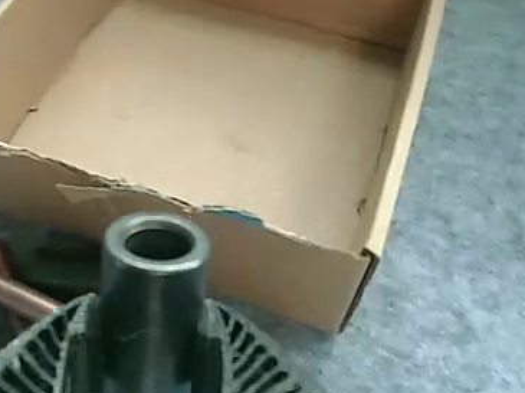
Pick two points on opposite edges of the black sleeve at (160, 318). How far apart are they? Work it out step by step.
Actual size ≈ 1.9 cm
Edges: (94, 312), (200, 322)
Size in the image = √((200 - 94)² + (322 - 312)²) = 106 px
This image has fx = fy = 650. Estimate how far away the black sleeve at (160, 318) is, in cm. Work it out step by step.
Depth = focal length · actual size / size in the image = 650 · 1.9 / 106 = 11.7 cm
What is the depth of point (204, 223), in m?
0.195
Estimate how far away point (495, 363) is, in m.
0.217
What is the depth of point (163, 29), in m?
0.313
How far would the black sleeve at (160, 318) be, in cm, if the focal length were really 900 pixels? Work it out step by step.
Depth = focal length · actual size / size in the image = 900 · 1.9 / 106 = 16.1 cm
